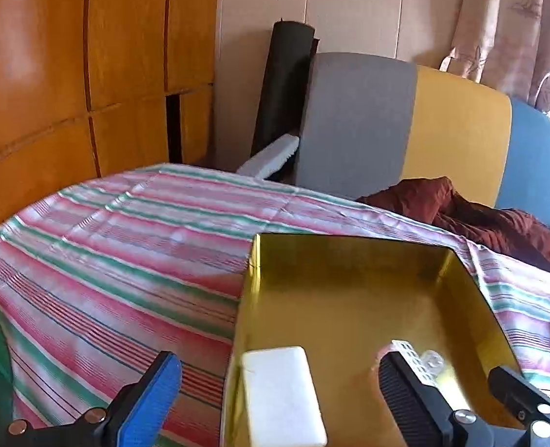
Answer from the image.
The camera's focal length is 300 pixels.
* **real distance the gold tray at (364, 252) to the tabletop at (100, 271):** 37.3 centimetres
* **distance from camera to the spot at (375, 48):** 108.5 centimetres
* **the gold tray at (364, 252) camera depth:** 38.8 centimetres
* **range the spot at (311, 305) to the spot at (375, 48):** 120.4 centimetres
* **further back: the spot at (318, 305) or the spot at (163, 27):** the spot at (163, 27)
